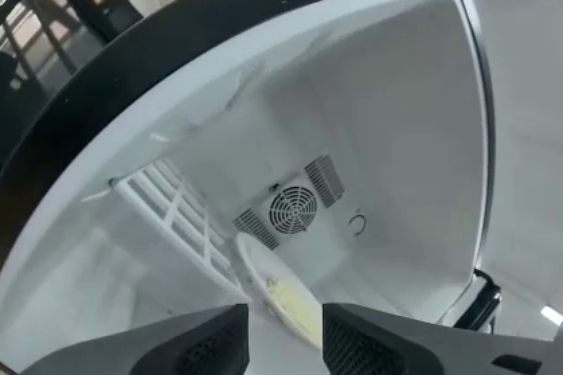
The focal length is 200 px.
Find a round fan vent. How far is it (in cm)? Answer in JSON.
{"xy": [294, 206], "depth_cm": 32.0}
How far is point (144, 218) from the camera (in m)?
0.095
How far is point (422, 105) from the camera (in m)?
0.158
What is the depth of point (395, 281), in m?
0.314
